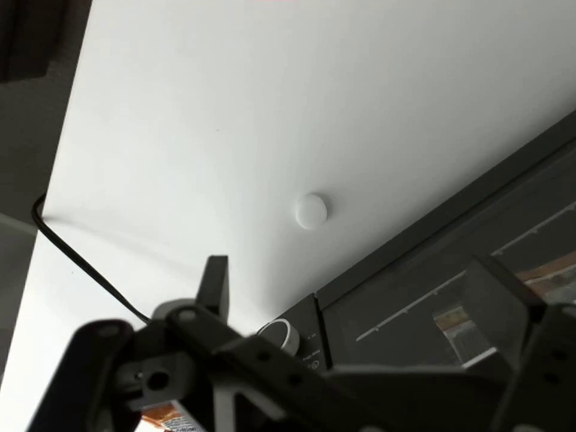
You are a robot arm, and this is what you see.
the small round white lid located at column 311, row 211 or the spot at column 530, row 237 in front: the spot at column 530, row 237
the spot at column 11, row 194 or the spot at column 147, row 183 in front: the spot at column 147, row 183
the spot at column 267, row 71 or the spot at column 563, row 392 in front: the spot at column 563, row 392
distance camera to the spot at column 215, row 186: 37 centimetres
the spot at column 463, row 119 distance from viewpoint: 34 centimetres
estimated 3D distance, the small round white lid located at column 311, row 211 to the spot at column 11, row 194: 120 centimetres
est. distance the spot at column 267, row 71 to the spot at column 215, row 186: 10 centimetres
